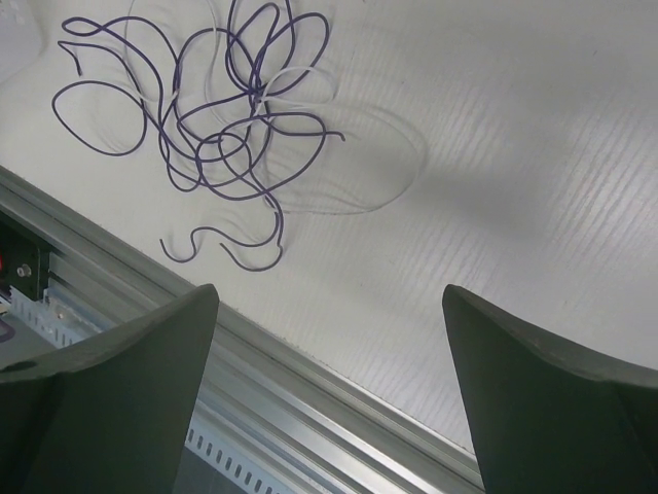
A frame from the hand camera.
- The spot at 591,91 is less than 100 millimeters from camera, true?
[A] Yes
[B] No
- B
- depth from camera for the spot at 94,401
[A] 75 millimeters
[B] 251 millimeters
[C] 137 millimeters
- A
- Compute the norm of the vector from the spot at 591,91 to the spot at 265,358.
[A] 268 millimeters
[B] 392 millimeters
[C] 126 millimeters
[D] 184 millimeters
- A
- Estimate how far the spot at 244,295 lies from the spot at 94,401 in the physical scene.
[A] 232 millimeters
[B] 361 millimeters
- A
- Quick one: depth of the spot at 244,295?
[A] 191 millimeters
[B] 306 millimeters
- B
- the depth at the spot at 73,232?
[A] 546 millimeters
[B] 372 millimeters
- B
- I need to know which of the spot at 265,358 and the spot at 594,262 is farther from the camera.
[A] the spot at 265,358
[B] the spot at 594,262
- A
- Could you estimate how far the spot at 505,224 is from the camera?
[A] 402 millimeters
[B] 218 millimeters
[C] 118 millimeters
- B
